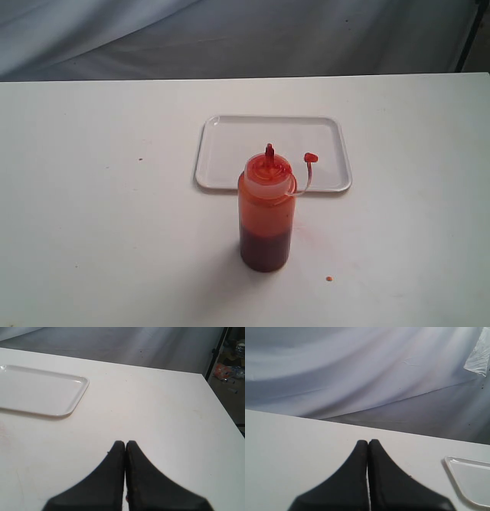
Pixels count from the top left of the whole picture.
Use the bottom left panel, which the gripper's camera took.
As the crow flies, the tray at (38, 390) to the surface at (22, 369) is one hundred thirty-six millimetres.
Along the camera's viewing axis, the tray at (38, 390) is five hundred nine millimetres out.
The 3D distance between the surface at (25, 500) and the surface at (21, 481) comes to thirty-four millimetres.
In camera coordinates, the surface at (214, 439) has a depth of four hundred thirty-seven millimetres.
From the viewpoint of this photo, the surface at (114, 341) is one thousand two hundred eighty millimetres away.
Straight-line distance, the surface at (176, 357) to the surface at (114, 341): four hundred forty-six millimetres.
